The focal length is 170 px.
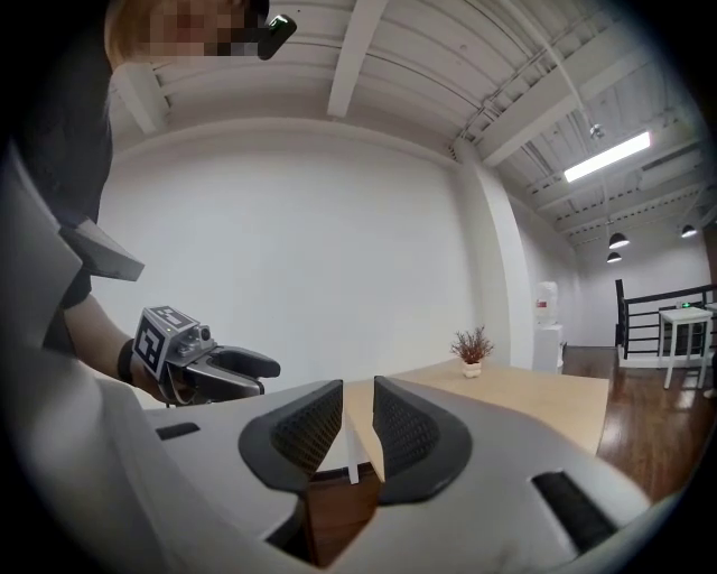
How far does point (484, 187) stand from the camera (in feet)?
4.001

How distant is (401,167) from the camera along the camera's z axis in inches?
48.91

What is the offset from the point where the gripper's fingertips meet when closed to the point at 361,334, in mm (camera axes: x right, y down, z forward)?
(17, 229, 857)

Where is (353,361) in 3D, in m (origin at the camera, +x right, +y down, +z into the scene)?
(-0.035, 0.436, 0.931)

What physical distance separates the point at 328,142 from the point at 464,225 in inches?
53.90

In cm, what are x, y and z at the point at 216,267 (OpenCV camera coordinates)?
(-78.8, -10.5, 77.0)

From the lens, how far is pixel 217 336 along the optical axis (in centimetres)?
72.8

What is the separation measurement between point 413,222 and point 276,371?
1.255 meters

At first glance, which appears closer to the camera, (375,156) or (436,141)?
(375,156)

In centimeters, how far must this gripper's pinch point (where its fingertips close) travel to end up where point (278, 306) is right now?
85.8

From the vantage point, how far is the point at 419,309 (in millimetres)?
1103

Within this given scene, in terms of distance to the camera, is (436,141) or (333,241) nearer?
(333,241)

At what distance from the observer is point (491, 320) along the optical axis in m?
1.220

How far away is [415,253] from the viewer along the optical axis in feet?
3.771

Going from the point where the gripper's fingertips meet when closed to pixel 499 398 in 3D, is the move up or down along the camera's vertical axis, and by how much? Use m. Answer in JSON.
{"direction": "down", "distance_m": 0.431}

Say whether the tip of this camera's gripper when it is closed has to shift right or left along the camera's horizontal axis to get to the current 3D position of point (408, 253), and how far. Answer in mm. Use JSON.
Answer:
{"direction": "right", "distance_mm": 344}

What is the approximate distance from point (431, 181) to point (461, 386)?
1602mm

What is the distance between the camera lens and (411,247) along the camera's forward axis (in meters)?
1.148

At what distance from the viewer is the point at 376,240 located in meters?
1.070

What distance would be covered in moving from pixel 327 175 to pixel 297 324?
38.96 inches

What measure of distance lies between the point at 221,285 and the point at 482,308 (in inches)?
75.79

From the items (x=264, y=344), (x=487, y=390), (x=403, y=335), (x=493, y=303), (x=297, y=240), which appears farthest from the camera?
(x=493, y=303)

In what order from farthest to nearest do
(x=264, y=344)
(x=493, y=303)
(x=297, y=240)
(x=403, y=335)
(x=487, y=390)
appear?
(x=493, y=303) > (x=403, y=335) > (x=297, y=240) > (x=264, y=344) > (x=487, y=390)

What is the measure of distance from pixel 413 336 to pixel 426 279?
407 mm

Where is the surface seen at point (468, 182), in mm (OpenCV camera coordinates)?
(1072, -1023, 1335)

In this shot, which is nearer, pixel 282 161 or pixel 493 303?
pixel 282 161

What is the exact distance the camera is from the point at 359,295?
3.245 feet
